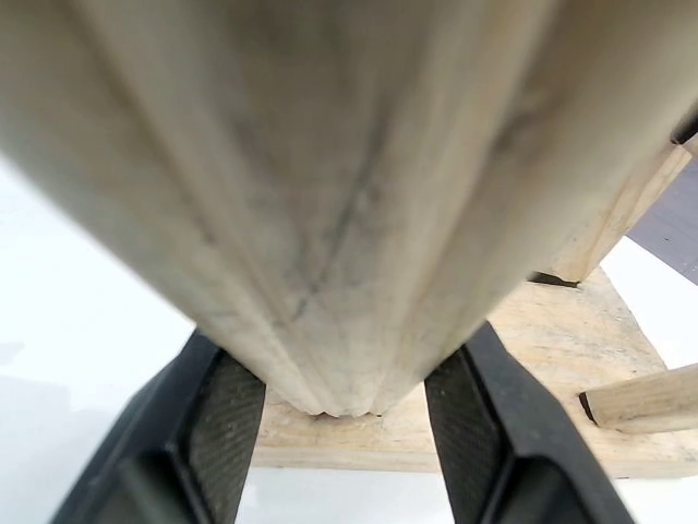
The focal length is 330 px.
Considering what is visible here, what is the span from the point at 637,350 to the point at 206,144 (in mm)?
219

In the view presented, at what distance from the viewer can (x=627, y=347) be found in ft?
0.56

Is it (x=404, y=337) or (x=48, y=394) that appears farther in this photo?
(x=48, y=394)

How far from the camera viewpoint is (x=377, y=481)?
0.364ft

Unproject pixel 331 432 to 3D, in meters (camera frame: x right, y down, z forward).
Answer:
(-0.005, 0.050, 0.109)

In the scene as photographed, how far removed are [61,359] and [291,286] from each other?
0.14 meters

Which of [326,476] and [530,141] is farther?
[326,476]

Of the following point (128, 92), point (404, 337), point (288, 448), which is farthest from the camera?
point (288, 448)

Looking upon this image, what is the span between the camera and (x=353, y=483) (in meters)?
0.11

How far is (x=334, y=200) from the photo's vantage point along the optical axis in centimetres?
3.9

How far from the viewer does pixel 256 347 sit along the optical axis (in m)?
0.06

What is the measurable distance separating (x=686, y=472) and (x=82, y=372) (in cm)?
25.1

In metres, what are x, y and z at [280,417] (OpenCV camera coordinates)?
(-0.023, 0.046, 0.112)

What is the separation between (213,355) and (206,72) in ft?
0.16

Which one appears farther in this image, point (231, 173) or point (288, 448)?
point (288, 448)

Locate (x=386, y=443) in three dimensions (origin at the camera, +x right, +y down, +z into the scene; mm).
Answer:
(13, 55, 111)

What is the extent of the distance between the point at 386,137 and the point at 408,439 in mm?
105

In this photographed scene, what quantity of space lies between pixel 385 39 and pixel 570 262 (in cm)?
21.1

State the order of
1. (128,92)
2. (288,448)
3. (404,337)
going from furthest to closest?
(288,448) > (404,337) > (128,92)

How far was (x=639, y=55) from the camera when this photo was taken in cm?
3.0

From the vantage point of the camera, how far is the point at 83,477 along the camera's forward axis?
5.2 centimetres

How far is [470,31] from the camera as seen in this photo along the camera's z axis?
0.091 feet

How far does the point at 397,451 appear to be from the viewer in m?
0.11
